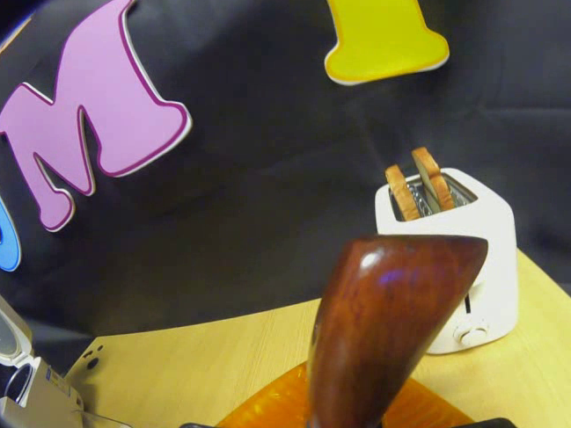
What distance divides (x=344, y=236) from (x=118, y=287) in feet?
1.506

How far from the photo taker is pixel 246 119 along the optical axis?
0.327 m

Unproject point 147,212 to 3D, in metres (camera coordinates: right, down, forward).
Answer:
(-0.212, -0.007, 0.395)

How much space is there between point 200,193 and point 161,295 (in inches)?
10.52

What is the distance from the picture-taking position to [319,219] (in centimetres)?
40.6

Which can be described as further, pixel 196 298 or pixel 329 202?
pixel 196 298

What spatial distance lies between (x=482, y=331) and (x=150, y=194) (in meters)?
0.455

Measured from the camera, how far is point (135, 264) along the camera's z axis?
45.0 cm

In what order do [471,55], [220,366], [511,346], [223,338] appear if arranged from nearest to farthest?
1. [511,346]
2. [471,55]
3. [220,366]
4. [223,338]

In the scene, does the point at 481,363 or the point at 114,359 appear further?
the point at 114,359

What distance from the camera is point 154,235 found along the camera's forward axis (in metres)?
0.419

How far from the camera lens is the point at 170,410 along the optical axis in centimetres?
31.3

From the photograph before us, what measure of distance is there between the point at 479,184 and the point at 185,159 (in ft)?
1.190

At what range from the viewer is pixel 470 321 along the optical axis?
8.07 inches

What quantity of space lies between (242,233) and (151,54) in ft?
1.052

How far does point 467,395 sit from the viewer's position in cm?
17.7

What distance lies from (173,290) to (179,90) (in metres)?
0.385

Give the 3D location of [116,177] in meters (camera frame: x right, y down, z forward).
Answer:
(-0.250, -0.064, 0.359)

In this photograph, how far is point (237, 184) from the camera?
376mm

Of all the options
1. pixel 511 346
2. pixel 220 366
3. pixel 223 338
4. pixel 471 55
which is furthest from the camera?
pixel 223 338

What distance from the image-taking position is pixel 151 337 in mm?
563

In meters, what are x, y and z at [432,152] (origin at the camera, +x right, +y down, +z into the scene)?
(0.201, -0.103, 0.349)

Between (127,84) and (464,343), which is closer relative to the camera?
(464,343)
